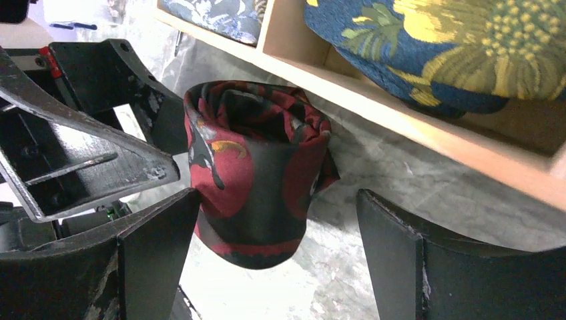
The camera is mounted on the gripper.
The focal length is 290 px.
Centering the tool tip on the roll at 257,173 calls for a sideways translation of 0.3 in left.
